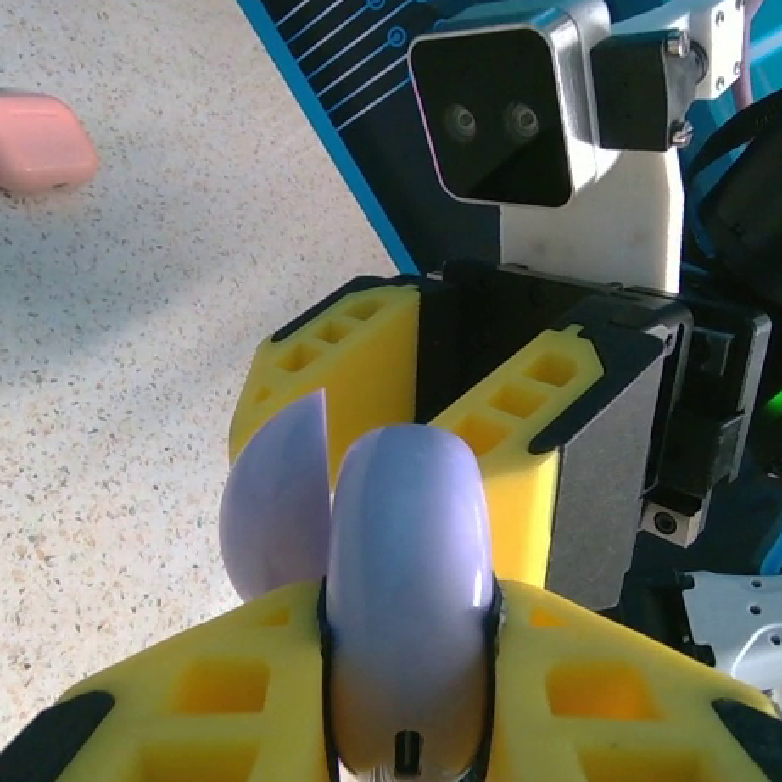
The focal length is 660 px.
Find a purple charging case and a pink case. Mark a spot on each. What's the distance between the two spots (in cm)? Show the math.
Purple charging case: pixel (404, 587), depth ≈ 7.1 cm
Pink case: pixel (22, 139), depth ≈ 28.6 cm
Gap across the image ≈ 20.9 cm
Depth gap = 28.6 − 7.1 = 21.5 cm
Total distance = √(gap across the image² + depth gap²) = √(20.9² + 21.5²) = 30.0 cm
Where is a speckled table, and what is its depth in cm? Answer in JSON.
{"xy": [61, 399], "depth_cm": 27.8}
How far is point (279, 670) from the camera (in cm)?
6.7
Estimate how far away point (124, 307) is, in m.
0.33
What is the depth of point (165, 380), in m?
0.33
